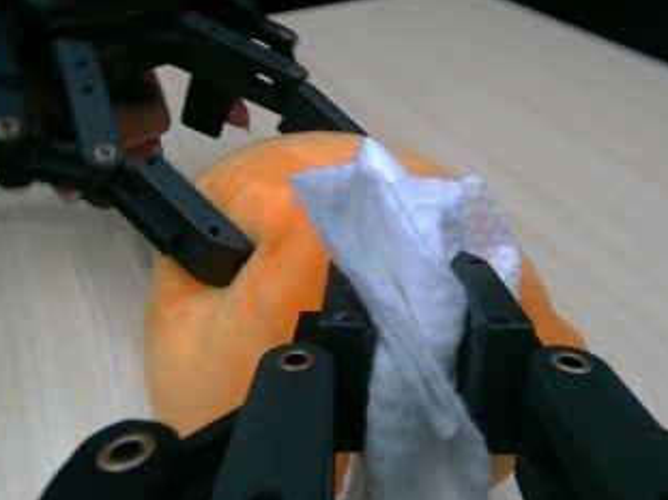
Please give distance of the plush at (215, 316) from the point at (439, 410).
About 0.058 m.
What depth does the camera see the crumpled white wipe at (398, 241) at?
The camera is 0.080 m from the crumpled white wipe at (398, 241).
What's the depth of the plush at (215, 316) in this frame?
The depth is 0.109 m.
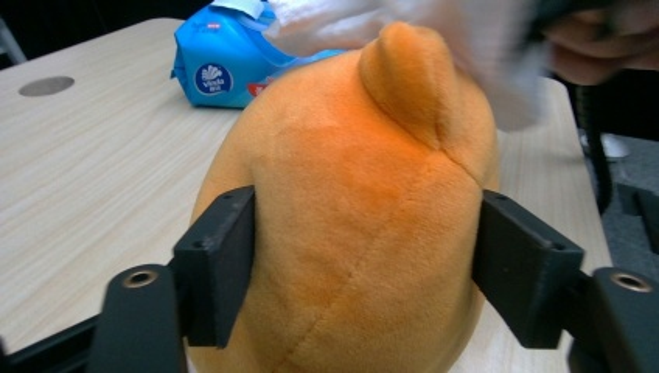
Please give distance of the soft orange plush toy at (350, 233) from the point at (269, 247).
About 0.021 m.
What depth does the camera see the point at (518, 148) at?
The camera is 0.282 m from the point at (518, 148).
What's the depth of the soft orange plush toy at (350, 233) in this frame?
The depth is 0.074 m.
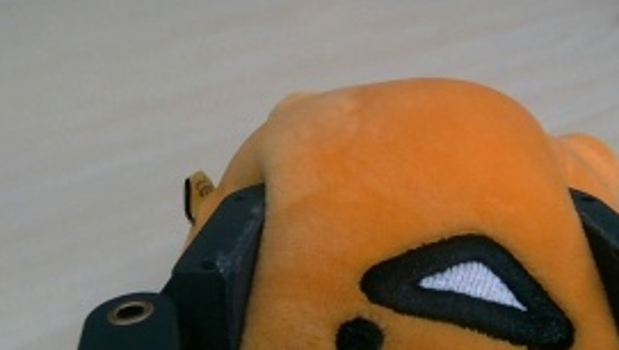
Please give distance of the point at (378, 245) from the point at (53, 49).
About 0.326 m.
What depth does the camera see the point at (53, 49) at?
The camera is 0.337 m from the point at (53, 49).
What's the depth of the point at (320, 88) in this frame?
The depth is 0.317 m.
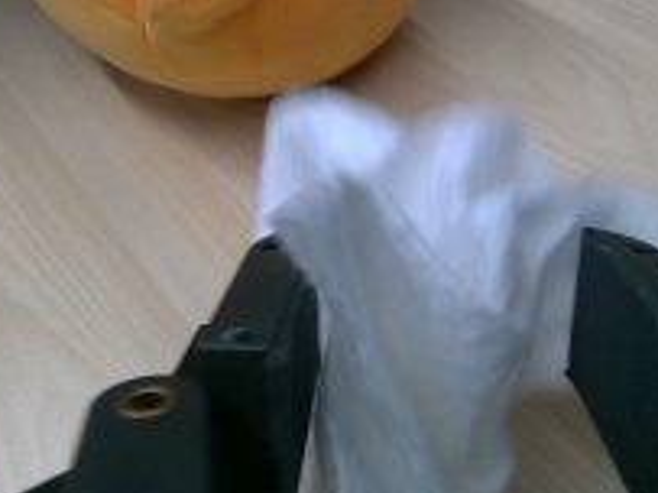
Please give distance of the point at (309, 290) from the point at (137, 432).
About 0.033 m.
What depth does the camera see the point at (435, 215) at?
The camera is 0.095 m from the point at (435, 215).
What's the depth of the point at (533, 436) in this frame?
The depth is 0.151 m.
